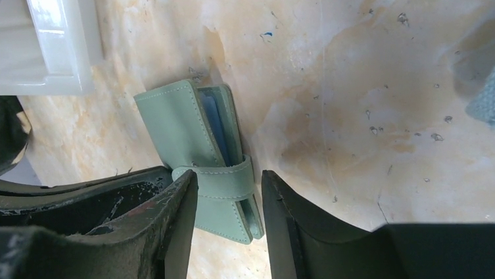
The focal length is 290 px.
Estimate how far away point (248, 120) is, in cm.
15.5
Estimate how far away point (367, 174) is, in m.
0.124
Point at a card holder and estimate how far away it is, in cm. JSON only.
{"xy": [188, 114], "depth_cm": 15.5}
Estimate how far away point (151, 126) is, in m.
0.193
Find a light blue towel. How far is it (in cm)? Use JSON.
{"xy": [492, 107], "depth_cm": 7.3}
